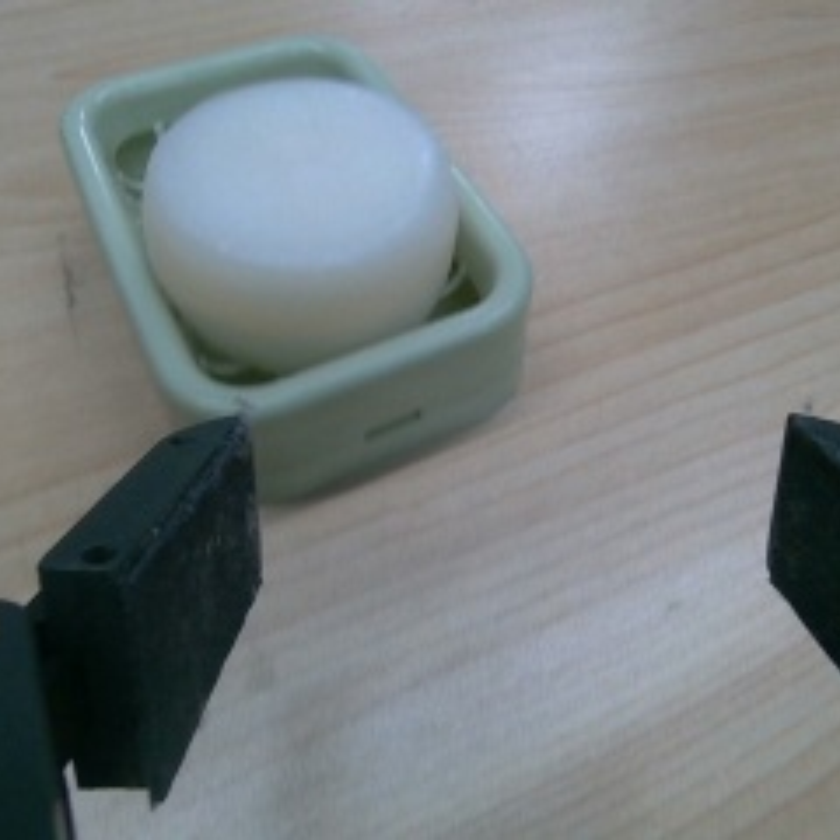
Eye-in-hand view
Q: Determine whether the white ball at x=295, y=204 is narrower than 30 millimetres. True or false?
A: False
